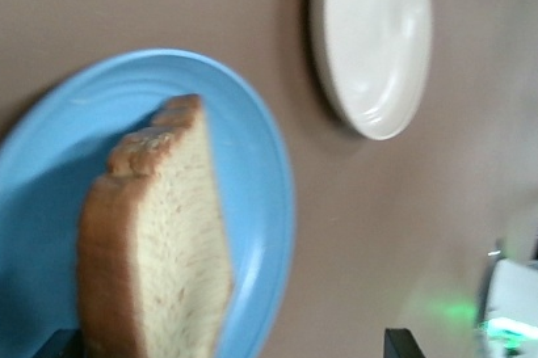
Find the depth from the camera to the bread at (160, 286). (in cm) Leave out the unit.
17.5
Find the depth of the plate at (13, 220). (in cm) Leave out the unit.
20.2
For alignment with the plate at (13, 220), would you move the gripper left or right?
left
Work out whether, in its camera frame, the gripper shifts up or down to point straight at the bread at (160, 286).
up
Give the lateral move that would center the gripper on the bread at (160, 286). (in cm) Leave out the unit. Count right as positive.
-2.7
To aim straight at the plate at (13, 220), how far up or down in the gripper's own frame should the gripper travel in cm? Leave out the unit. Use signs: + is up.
2.9
